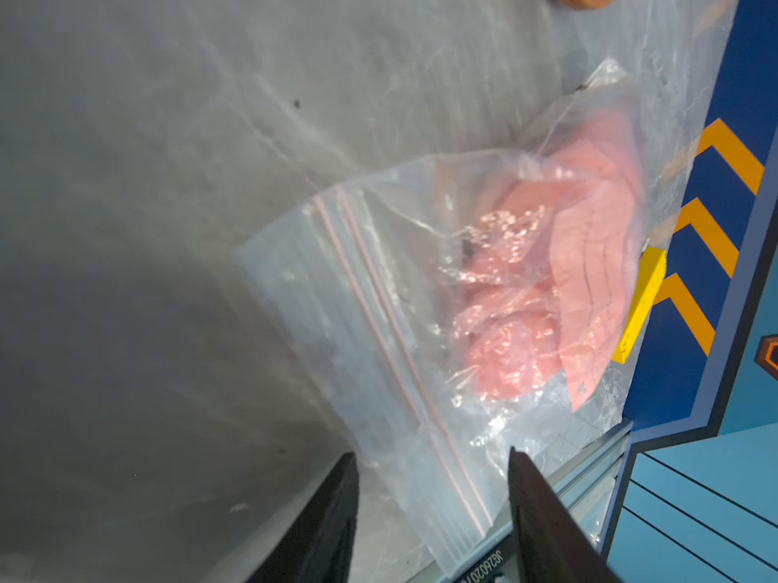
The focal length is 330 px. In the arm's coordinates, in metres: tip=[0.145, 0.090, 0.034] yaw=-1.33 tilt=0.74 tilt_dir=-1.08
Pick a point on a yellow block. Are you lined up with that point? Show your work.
Yellow block: pixel (654, 258)
Where the gripper would land if it went straight down: (385, 421)
Error right in the image ≈ 0.252 m
Error up in the image ≈ 0.020 m
Image right, in the arm's axes = (cos(yaw), sin(yaw)) = (cos(-1.33), sin(-1.33)) = (0.238, -0.971)
Image up, in the arm's axes = (-sin(yaw), cos(yaw)) = (0.971, 0.238)
Move = error right × image right + error up × image up = 0.252 × (0.238, -0.971) + 0.020 × (0.971, 0.238) = (0.079, -0.240) m
Goal = tip + move = (0.145, 0.090) + (0.079, -0.240) = (0.224, -0.150) m
Distance to move = √(0.079² + (-0.240)²) = 0.253 m
Lined up (within 0.02 m)? 0.253 ≥ 0.02, so no
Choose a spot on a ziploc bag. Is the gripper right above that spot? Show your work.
Ziploc bag: pixel (491, 353)
Where the gripper would land if it went straight down: (385, 421)
Error right in the image ≈ 0.031 m
Error up in the image ≈ 0.022 m
Image right, in the arm's axes = (cos(yaw), sin(yaw)) = (cos(-1.33), sin(-1.33)) = (0.238, -0.971)
Image up, in the arm's axes = (-sin(yaw), cos(yaw)) = (0.971, 0.238)
Move = error right × image right + error up × image up = 0.031 × (0.238, -0.971) + 0.022 × (0.971, 0.238) = (0.029, -0.025) m
Goal = tip + move = (0.145, 0.090) + (0.029, -0.025) = (0.174, 0.065) m
Distance to move = √(0.029² + (-0.025)²) = 0.038 m
Lined up (within 0.02 m)? 0.038 ≥ 0.02, so no
